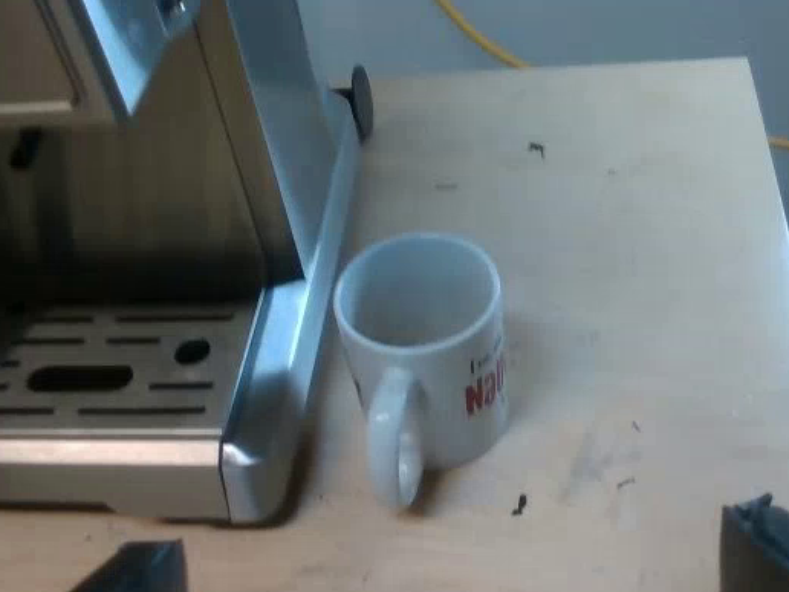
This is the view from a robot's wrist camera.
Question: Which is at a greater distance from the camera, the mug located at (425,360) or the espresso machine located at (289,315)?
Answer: The espresso machine.

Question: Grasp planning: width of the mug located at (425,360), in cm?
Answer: Approximately 7.8cm.

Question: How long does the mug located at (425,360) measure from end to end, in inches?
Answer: Approximately 5.0in.

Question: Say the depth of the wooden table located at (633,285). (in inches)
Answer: Approximately 22.8in.

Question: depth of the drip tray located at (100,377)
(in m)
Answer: Approximately 0.494m.

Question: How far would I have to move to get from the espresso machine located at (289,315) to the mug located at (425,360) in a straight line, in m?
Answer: Approximately 0.113m.

